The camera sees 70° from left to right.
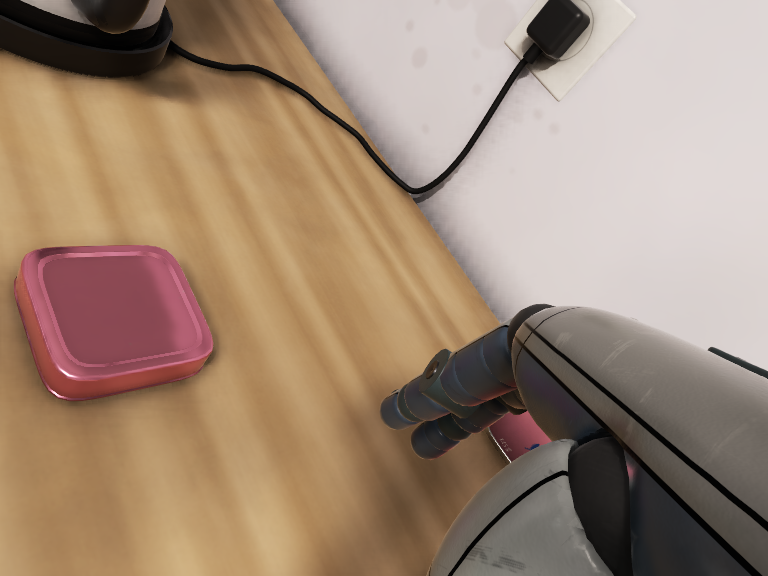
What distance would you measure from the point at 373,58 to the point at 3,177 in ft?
1.368

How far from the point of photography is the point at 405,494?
31.6cm

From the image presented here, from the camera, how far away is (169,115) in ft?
1.355

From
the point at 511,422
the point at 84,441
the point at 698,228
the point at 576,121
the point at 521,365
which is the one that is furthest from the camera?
the point at 576,121

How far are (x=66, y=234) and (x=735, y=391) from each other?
1.034 ft

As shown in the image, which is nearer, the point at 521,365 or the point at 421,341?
the point at 521,365

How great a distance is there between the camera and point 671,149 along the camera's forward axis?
16.36 inches

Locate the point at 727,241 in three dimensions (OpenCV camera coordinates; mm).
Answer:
(249, -34, 396)

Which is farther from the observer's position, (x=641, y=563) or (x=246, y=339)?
(x=246, y=339)

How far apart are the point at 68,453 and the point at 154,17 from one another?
1.092 ft

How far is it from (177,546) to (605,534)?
0.211 meters

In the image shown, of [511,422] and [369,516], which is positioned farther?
[511,422]

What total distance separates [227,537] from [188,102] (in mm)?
336

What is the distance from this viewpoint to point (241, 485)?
0.863ft

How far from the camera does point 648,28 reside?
0.420 meters

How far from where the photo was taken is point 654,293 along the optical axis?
43.2 centimetres

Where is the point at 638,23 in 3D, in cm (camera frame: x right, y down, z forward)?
(19.8, -20.5, 42.4)

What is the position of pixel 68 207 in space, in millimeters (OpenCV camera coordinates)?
(-177, -45, 307)

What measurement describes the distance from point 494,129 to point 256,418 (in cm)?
35.7

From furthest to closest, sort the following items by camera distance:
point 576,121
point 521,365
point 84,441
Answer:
point 576,121
point 84,441
point 521,365

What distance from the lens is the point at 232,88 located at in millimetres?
491

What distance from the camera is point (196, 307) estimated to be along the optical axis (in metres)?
0.291

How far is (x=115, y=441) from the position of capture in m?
0.242
